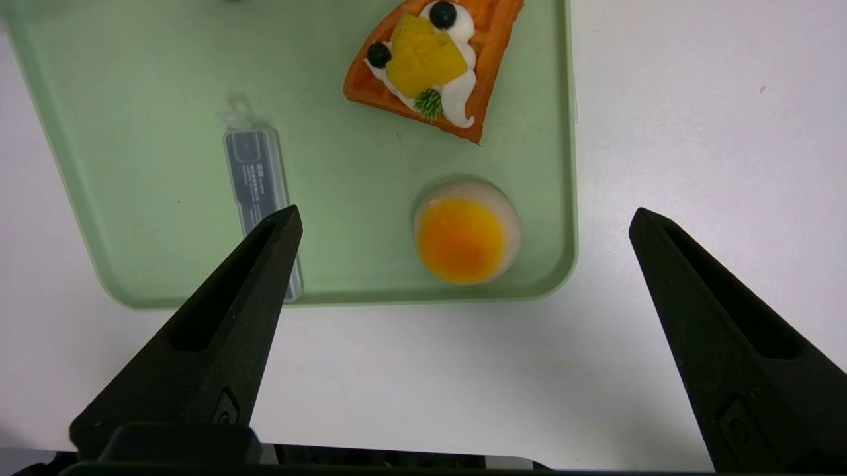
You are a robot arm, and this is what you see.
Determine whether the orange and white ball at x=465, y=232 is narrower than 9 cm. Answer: Yes.
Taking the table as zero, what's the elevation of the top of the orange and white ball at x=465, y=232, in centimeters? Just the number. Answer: 3.5
